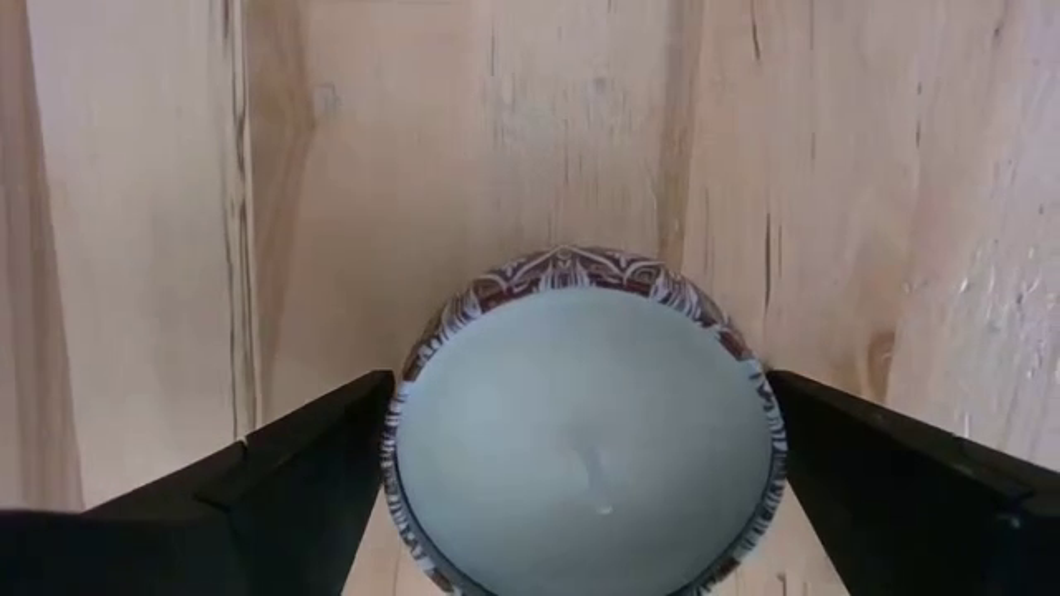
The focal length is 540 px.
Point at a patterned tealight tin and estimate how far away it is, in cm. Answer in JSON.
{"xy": [580, 441], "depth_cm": 8.9}
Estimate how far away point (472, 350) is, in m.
0.083
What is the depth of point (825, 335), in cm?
11.0
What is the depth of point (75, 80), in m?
0.110
